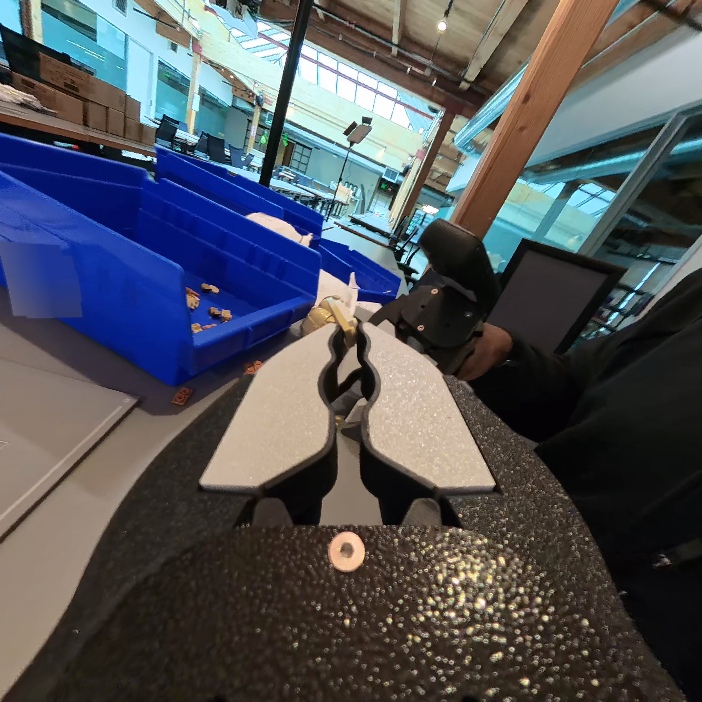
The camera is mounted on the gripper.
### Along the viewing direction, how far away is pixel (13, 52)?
1776 millimetres.

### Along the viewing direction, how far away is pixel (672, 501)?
195 millimetres.

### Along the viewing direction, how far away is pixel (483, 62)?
3960 millimetres.

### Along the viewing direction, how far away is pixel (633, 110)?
2622 millimetres.

